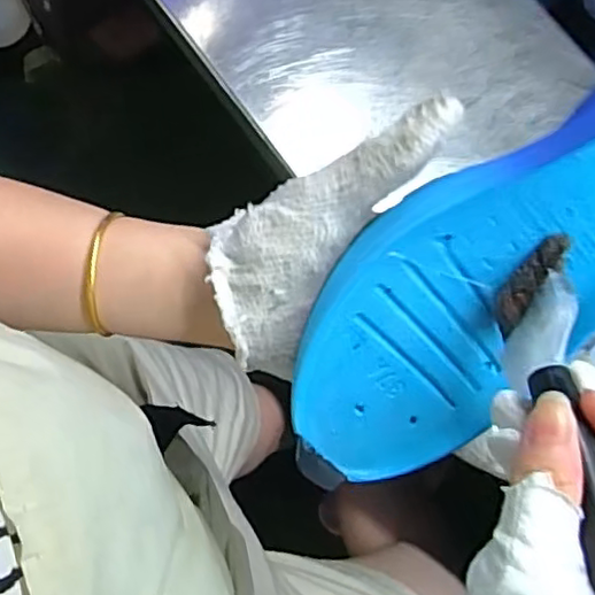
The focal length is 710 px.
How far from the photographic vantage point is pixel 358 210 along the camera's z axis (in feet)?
0.955

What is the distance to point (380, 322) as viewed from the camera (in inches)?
11.98

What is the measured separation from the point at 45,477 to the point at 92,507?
2.0 centimetres

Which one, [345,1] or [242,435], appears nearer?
[345,1]

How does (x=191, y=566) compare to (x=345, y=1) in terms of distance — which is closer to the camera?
(x=191, y=566)

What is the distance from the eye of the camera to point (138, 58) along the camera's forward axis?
50.42 inches

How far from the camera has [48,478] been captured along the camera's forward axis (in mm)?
214

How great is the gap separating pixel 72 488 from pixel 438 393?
164 mm

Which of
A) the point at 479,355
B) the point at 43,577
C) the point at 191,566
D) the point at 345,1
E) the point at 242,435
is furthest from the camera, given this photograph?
the point at 242,435

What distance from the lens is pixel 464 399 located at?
1.037 ft

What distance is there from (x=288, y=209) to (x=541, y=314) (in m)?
0.105

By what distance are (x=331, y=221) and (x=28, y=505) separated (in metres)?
0.160

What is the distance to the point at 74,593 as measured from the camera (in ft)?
0.660

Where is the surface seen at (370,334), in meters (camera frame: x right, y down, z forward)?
(0.030, 0.016, 0.305)

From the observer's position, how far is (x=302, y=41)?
0.570 meters

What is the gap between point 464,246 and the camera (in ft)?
0.957

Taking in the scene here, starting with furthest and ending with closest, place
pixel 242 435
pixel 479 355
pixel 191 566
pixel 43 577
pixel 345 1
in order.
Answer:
pixel 242 435
pixel 345 1
pixel 479 355
pixel 191 566
pixel 43 577

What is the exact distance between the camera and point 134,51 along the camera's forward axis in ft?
4.176

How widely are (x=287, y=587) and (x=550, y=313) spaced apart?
1.309 feet

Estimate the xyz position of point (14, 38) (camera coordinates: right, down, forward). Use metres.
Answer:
(-0.307, -0.280, 0.740)

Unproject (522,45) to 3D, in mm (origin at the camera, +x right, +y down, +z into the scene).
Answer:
(169, -193, 576)

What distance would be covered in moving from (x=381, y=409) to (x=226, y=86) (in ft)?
1.110
